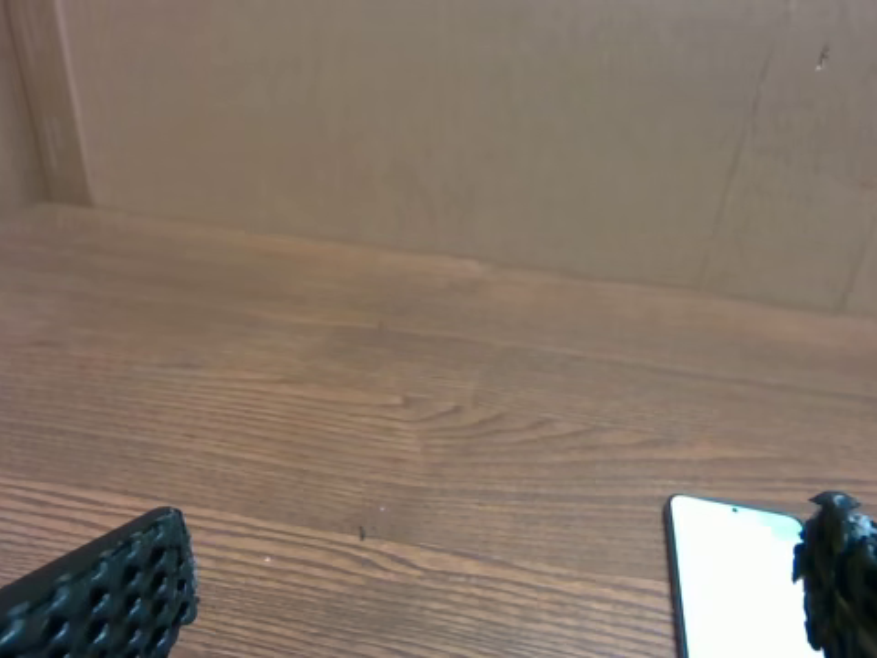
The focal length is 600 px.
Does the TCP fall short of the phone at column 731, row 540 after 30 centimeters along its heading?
no

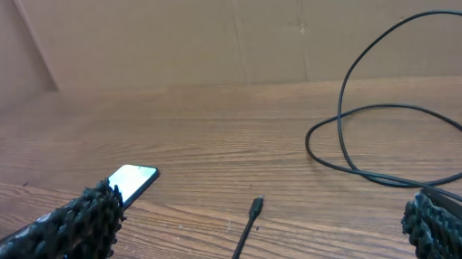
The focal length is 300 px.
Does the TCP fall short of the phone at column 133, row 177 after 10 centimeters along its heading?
yes

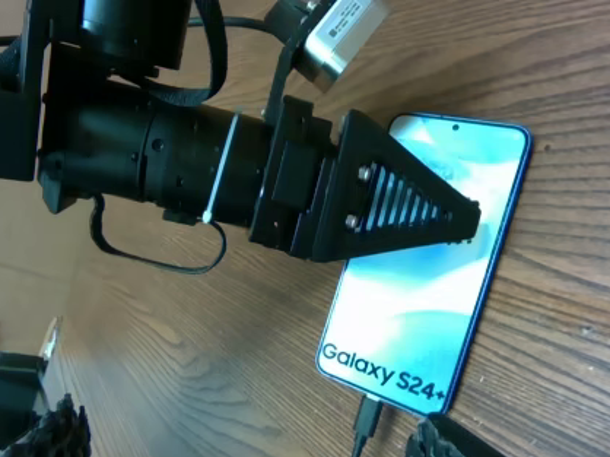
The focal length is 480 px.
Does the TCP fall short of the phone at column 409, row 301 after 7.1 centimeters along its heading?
yes

